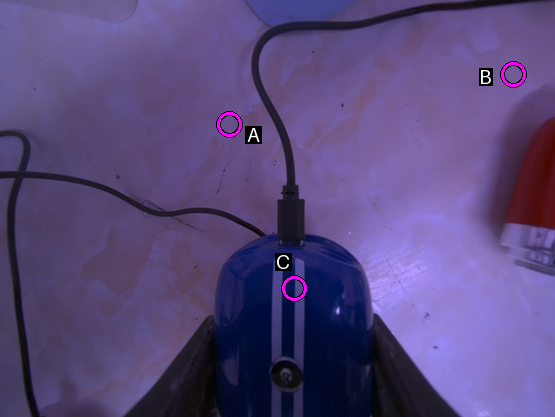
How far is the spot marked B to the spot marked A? 0.145 metres
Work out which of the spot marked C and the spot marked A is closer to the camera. the spot marked C
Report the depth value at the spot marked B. 0.109 metres
